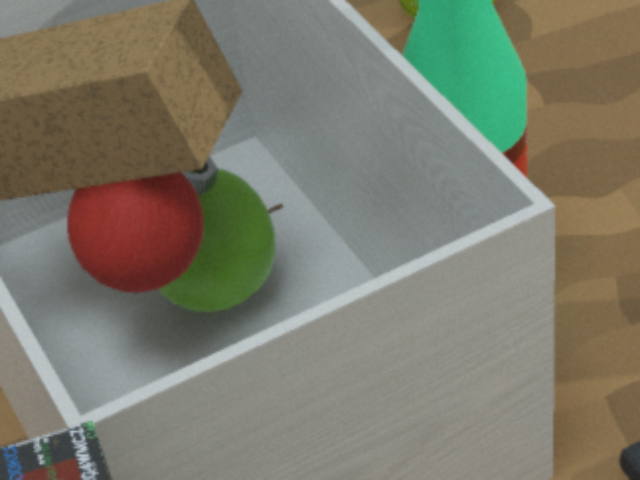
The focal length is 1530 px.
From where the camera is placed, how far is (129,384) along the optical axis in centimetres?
76.4

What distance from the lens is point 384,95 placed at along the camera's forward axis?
26.80 inches

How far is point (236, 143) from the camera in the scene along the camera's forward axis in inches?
34.97

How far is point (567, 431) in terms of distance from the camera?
717 mm

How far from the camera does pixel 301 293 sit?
0.797 metres

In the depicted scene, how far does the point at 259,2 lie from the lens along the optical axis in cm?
78.5

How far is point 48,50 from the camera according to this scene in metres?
0.689

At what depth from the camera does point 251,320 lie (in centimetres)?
78.6

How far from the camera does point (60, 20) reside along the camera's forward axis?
782 mm
